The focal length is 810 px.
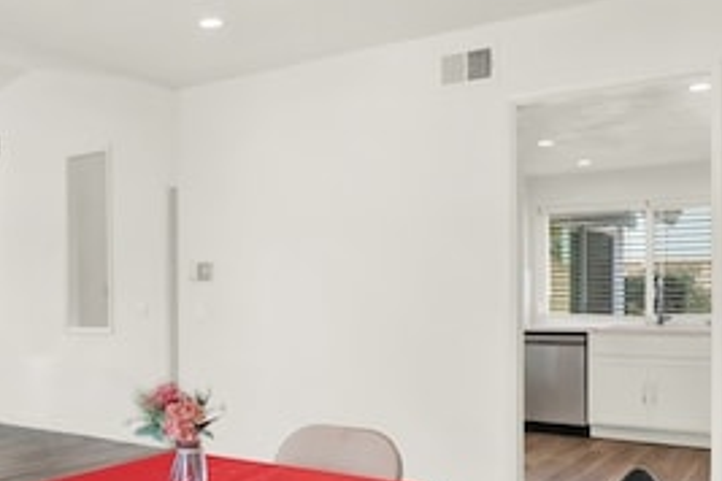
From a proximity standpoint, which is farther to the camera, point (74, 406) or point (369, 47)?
point (74, 406)

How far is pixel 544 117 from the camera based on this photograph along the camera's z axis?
19.5 ft

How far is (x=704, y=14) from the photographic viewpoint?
406 centimetres

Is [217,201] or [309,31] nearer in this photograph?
[309,31]

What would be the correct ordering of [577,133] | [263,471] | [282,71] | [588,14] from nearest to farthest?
1. [263,471]
2. [588,14]
3. [282,71]
4. [577,133]

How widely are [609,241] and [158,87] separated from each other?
15.5 ft

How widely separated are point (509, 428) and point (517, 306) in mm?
632

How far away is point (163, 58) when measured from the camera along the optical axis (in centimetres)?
485

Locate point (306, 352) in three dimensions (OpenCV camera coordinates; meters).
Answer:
(-0.36, 0.70, 5.00)

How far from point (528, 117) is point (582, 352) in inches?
99.5

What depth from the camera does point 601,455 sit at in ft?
22.2

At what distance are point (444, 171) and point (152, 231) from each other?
2940 millimetres

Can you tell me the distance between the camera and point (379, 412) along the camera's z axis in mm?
4728

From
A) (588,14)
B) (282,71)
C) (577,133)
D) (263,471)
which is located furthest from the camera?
(577,133)

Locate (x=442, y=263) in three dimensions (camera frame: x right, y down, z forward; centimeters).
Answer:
(41, 14, 458)

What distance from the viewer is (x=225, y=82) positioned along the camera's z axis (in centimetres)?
541

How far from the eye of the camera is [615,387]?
7312 millimetres

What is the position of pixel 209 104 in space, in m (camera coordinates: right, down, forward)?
(-1.05, -0.92, 5.47)

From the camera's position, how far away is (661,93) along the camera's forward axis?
5.23 m

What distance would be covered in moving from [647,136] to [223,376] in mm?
3745

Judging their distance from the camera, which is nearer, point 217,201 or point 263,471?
point 263,471

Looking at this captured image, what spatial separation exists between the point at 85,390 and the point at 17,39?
3603 millimetres

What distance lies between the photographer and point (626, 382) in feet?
23.8
